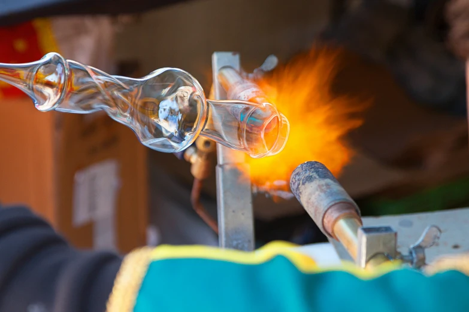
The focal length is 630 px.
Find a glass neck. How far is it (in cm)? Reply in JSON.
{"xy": [246, 127], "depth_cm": 50.0}
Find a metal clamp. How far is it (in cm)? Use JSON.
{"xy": [421, 247], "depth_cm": 54.0}
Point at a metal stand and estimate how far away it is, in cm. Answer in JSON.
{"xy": [232, 177], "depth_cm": 57.9}
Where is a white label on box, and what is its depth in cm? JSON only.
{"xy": [97, 201], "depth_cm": 122.9}
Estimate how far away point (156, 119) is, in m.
0.505
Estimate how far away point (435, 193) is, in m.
1.311
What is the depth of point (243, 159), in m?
0.581
